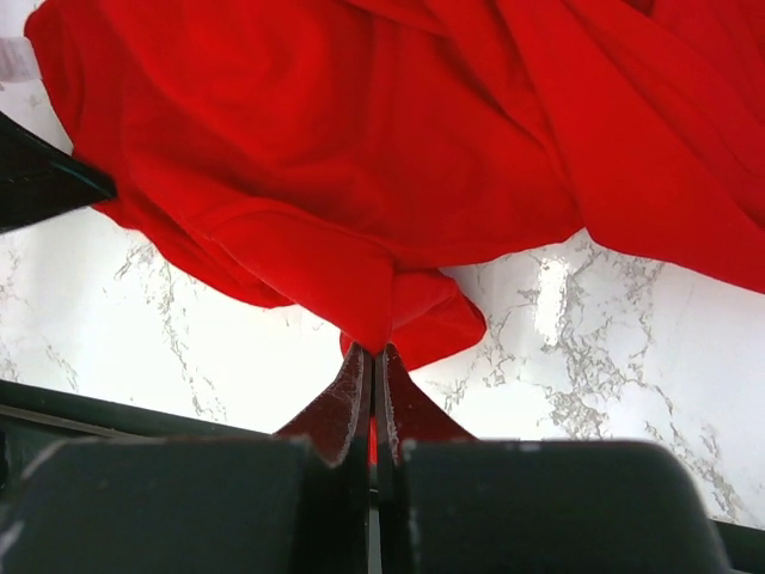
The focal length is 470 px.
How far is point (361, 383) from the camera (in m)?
0.11
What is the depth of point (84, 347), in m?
0.34
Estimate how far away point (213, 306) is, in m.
0.31
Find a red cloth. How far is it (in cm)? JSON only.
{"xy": [314, 154], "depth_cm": 24.1}
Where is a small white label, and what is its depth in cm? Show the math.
Pixel: (19, 66)
Edges: (20, 37), (20, 81)
Size in pixels = 81 − 37 = 44 px
True size ≈ 2.8 cm
Distance from the camera = focal length × true size / size in pixels = 470 × 2.8 / 44 = 29.9 cm
